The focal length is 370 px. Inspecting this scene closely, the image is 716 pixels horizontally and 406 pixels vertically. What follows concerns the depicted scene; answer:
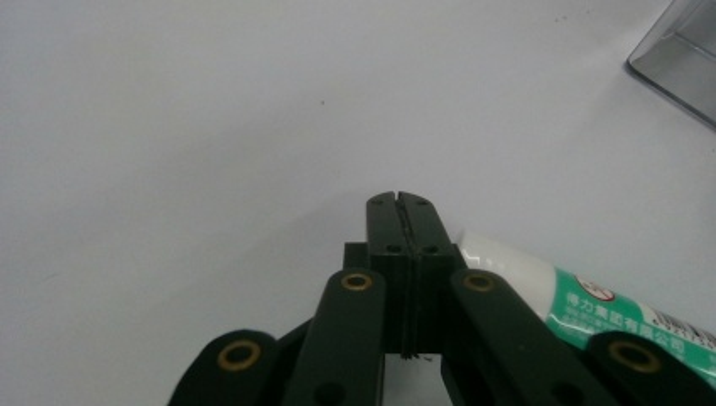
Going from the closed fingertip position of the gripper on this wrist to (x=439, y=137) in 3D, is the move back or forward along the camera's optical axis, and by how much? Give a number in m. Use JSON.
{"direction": "forward", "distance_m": 0.033}

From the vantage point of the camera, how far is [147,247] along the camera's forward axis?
0.119m

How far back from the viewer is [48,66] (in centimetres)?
15.8

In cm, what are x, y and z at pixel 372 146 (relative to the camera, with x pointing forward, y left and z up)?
(14.3, -0.6, 2.2)

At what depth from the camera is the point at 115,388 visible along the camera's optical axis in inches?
3.90

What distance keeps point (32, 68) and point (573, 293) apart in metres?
0.220

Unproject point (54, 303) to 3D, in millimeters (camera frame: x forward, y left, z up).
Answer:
(109, 91, -31)

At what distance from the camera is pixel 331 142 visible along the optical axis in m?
0.143

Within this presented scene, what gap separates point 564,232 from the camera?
0.127 metres

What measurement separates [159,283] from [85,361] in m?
0.027

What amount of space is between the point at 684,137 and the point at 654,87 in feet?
0.095

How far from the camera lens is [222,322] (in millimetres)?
109

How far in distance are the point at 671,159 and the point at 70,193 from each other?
8.98 inches

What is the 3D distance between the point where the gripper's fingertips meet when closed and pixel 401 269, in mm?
35

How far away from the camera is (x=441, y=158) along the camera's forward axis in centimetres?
14.1

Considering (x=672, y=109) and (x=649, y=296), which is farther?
(x=672, y=109)

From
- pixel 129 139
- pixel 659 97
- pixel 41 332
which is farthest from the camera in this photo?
pixel 659 97

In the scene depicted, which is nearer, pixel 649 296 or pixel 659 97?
pixel 649 296

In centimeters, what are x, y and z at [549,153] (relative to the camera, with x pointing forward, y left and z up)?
(14.4, -7.7, 1.9)

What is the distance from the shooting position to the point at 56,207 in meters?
0.125

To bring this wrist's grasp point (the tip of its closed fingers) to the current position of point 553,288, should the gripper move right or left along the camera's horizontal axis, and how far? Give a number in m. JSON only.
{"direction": "right", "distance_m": 0.038}

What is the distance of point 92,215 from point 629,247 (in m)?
0.185

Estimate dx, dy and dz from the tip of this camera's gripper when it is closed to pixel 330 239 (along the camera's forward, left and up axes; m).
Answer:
(0.011, 0.020, -0.006)

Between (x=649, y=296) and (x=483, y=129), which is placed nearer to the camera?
(x=649, y=296)

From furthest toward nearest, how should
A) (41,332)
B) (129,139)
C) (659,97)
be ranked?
(659,97) > (129,139) > (41,332)

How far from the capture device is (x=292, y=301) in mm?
112

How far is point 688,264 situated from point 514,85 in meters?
0.093
